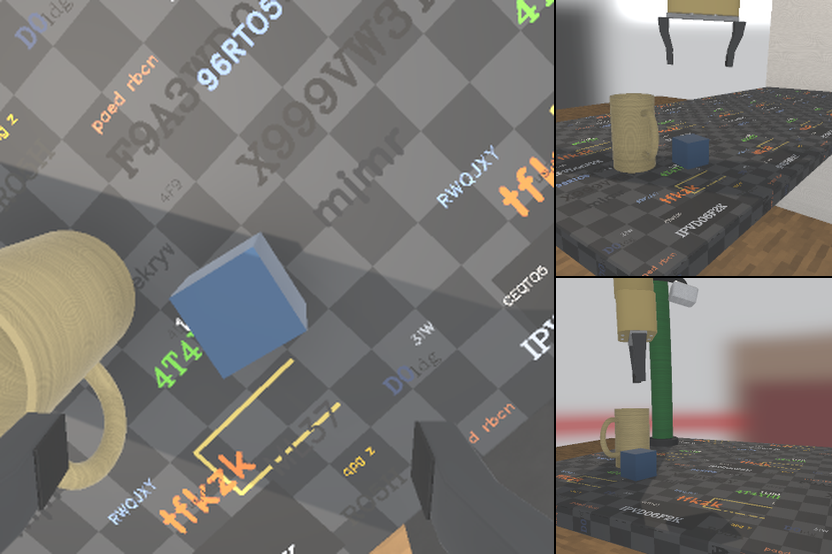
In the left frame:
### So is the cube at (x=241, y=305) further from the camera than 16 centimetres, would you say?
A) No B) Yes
B)

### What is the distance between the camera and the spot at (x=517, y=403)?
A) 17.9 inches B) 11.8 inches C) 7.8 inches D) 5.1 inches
B)

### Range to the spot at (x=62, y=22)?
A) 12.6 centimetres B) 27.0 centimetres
B)

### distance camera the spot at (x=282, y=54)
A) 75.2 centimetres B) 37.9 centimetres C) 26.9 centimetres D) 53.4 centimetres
C)

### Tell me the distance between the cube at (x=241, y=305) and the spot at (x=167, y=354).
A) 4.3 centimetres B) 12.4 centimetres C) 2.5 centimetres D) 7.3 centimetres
D)

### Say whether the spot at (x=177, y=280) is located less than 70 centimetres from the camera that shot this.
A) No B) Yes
B)

